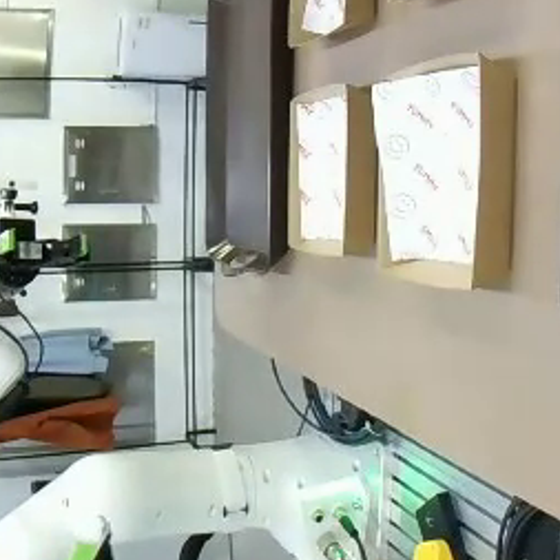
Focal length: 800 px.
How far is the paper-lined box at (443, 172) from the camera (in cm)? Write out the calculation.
True size ≈ 14.8 cm
Edges: (443, 60), (443, 286)
Size in pixels = 286 - 60 = 226 px
Depth = focal length * true size / size in pixels = 800 * 14.8 / 226 = 52.4 cm
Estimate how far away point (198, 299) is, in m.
4.18
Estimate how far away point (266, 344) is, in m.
0.93
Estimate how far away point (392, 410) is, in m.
0.64
